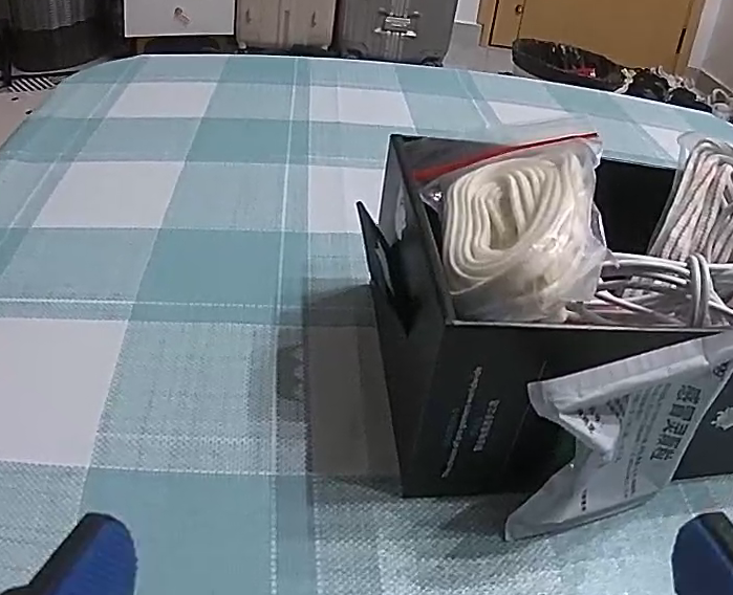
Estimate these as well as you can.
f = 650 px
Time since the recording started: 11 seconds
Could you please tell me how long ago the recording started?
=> 11 seconds
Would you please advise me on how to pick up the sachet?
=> Grip it gently by one edge so that it doesn't tear.
checking depth order, the spot at pixel (x=449, y=322) or the point seen at (x=159, y=285) nearer the camera?
=> the spot at pixel (x=449, y=322)
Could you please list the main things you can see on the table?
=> Black box, bundled cords, white sachet
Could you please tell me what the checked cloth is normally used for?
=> Covering and protecting a table
Which object, the spot at pixel (x=661, y=161) or the silver-white sachet seen at (x=610, y=442), has more distance to the camera?
=> the spot at pixel (x=661, y=161)
